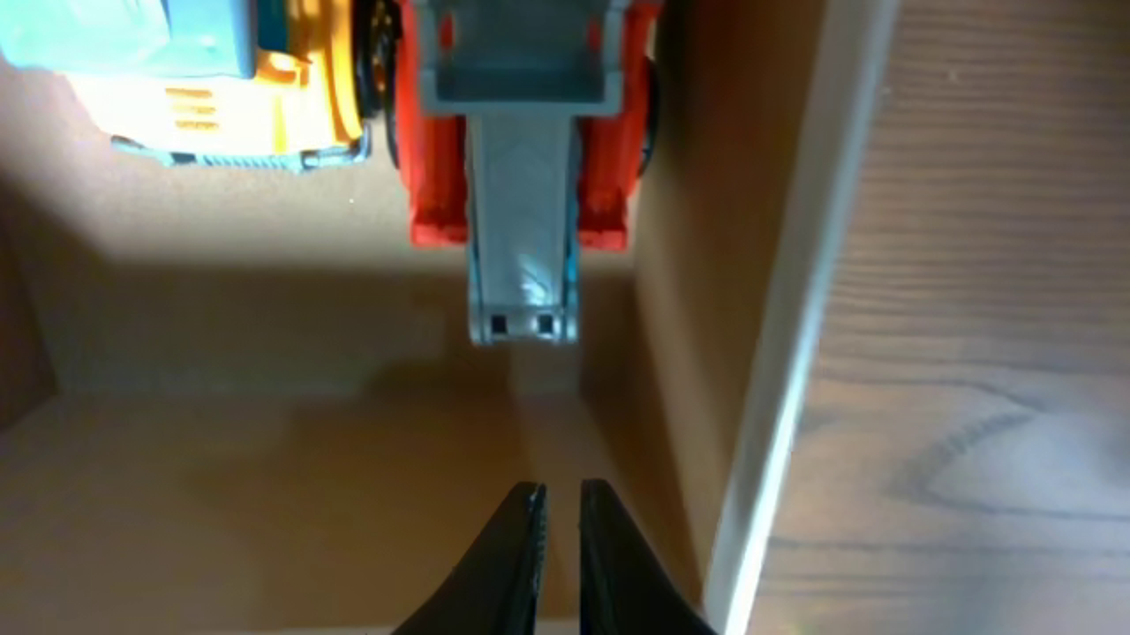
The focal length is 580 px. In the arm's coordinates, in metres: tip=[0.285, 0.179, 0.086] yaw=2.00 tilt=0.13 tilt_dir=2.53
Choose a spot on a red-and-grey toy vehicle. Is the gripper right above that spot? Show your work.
Red-and-grey toy vehicle: pixel (521, 141)
Going straight down, the gripper lands at: (526, 315)
Offset right in the picture ≈ -0.002 m
Offset up in the picture ≈ 0.059 m
Picture right, in the arm's axes = (cos(yaw), sin(yaw)) = (cos(2.00), sin(2.00)) = (-0.416, 0.909)
Picture up, in the arm's axes = (-sin(yaw), cos(yaw)) = (-0.909, -0.416)
Move = offset right × picture right + offset up × picture up = -0.002 × (-0.416, 0.909) + 0.059 × (-0.909, -0.416) = (-0.053, -0.026) m
Target = tip + move = (0.285, 0.179) + (-0.053, -0.026) = (0.232, 0.153) m
Length of the move = √((-0.053)² + (-0.026)²) = 0.059 m
Lined up (within 0.02 m)? 0.059 ≥ 0.02, so no
